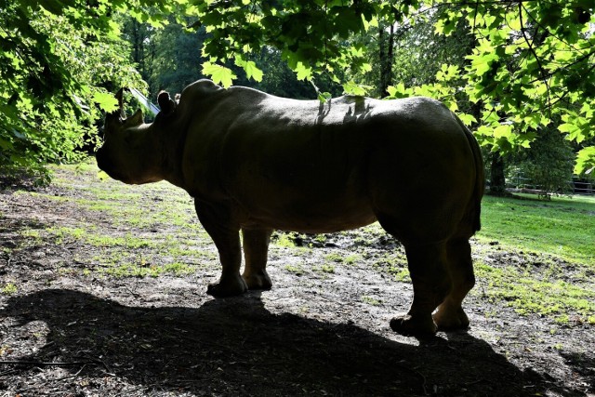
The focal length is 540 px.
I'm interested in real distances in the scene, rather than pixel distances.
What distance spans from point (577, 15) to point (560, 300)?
324cm

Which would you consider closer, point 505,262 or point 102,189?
point 505,262

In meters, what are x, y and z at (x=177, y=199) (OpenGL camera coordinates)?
(-3.02, -0.02, -13.48)

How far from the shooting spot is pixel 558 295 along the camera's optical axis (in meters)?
6.19

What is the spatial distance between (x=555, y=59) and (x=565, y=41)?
191 mm

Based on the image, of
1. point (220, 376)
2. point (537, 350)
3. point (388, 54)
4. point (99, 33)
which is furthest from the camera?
point (388, 54)

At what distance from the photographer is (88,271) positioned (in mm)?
5832

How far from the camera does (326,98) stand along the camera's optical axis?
471cm

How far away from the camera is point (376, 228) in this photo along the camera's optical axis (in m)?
9.38

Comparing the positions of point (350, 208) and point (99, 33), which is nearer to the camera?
point (350, 208)

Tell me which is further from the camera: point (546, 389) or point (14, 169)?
point (14, 169)

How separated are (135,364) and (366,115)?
2500mm

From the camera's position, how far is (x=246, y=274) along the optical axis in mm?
5688

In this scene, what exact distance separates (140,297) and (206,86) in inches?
87.3

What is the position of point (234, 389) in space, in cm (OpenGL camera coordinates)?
(-39, -117, -331)

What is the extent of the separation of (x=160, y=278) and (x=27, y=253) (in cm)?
173

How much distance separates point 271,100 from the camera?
5.09 metres

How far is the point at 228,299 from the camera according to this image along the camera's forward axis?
5246 mm

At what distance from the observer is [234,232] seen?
17.0ft

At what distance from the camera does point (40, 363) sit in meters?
3.48

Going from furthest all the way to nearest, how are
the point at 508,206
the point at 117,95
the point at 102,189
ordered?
the point at 508,206 > the point at 102,189 > the point at 117,95

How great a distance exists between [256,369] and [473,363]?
1.61 metres

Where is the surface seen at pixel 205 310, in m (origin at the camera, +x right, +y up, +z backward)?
(-0.83, -1.02, -4.89)
